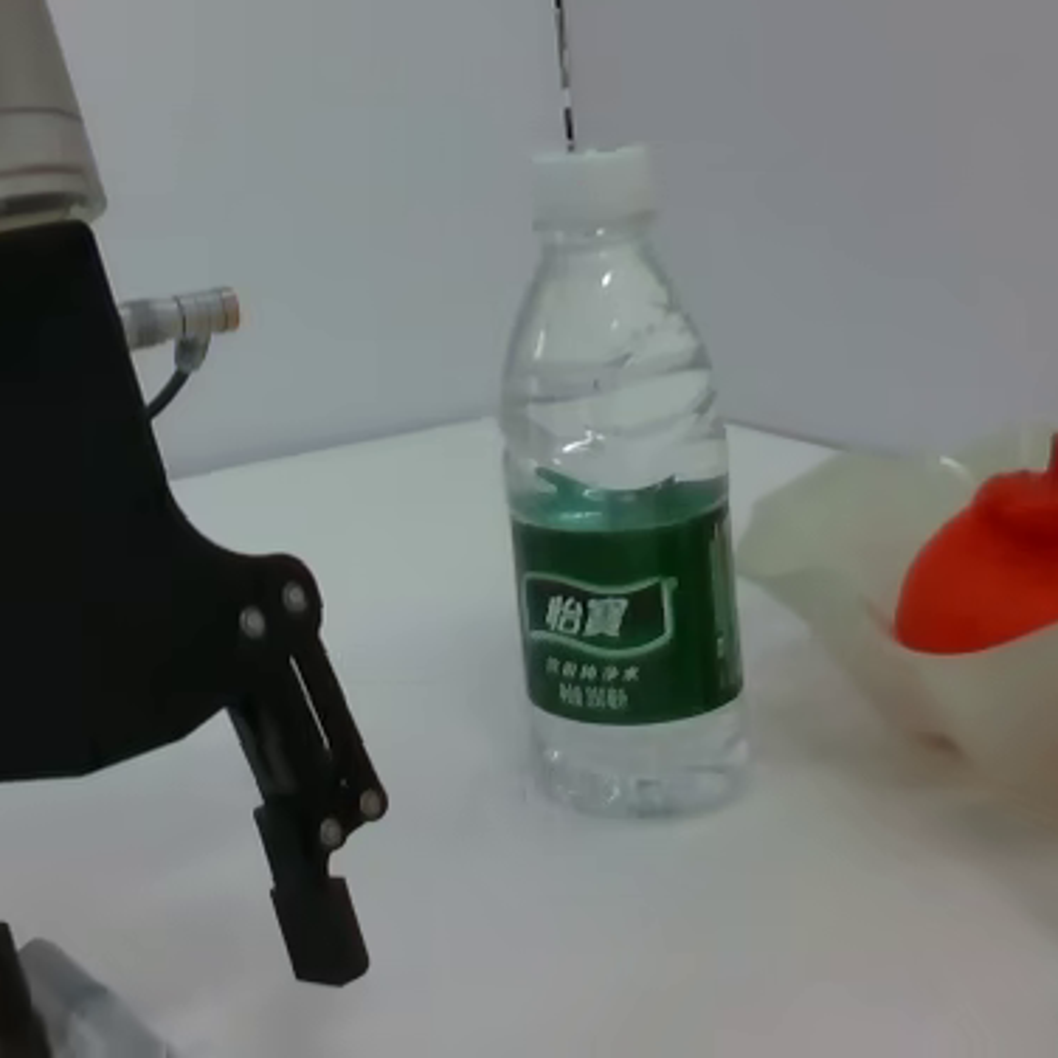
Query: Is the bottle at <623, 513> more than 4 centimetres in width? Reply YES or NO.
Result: YES.
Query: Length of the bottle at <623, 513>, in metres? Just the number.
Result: 0.174
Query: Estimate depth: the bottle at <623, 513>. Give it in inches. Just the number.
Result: 17.1
